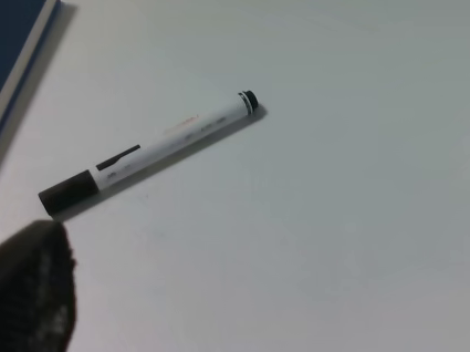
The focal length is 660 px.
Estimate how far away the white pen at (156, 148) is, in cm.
39.5
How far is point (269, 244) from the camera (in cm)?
38.2
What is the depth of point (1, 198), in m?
0.403
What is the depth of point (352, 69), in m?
0.470
